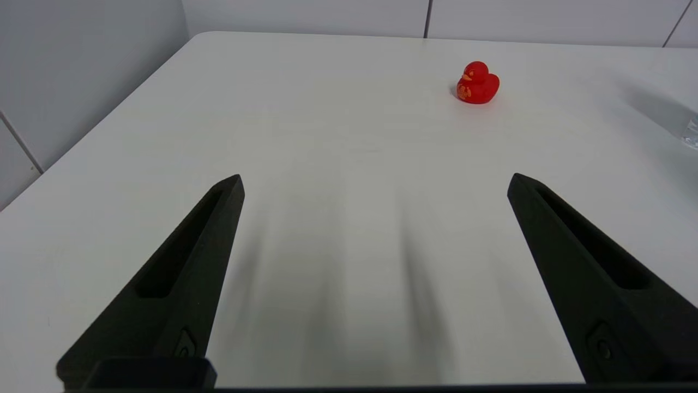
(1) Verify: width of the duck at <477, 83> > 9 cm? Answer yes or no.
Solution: No
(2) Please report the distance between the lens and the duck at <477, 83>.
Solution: 390 mm or so.
